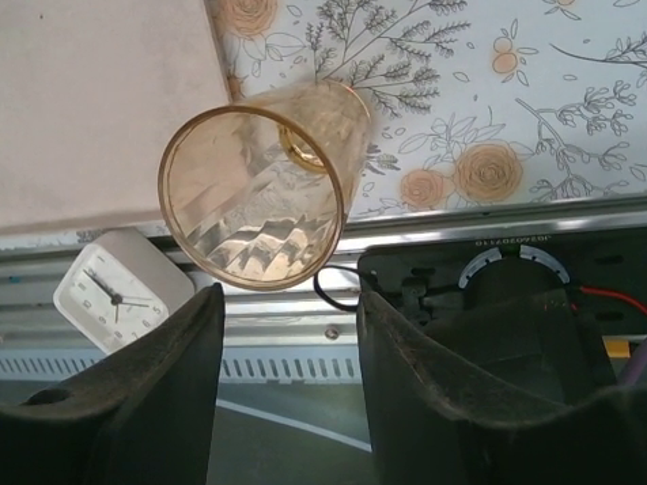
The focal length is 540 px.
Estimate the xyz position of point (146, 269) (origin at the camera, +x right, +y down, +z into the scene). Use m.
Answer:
(-0.133, 0.020, 0.396)

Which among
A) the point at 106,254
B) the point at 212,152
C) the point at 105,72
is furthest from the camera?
the point at 106,254

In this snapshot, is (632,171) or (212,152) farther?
(632,171)

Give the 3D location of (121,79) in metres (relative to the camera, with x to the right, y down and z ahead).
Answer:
(-0.140, -0.113, 0.361)

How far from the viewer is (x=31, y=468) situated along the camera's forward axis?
0.046m

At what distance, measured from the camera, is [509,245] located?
1.129ft

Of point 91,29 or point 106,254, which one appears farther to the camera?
point 106,254

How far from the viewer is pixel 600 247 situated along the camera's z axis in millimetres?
331

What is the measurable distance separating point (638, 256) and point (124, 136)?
34.7cm

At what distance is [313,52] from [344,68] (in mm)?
22

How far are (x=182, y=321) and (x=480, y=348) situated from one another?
0.164 meters

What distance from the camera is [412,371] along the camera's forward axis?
8.9cm

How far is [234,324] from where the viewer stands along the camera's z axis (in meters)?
0.437

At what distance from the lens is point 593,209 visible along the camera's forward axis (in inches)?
12.91

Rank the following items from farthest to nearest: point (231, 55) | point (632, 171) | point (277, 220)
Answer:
point (231, 55) → point (632, 171) → point (277, 220)

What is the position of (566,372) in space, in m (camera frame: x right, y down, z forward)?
(0.098, 0.053, 0.222)

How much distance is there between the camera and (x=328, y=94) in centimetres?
28.0

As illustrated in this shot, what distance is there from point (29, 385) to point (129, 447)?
0.574 metres

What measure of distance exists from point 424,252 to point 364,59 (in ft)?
0.428

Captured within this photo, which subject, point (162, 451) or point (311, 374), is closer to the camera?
point (162, 451)

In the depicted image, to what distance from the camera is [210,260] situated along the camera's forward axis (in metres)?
0.239

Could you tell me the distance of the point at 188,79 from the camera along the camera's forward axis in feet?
1.143

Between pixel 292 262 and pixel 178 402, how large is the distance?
15.0cm
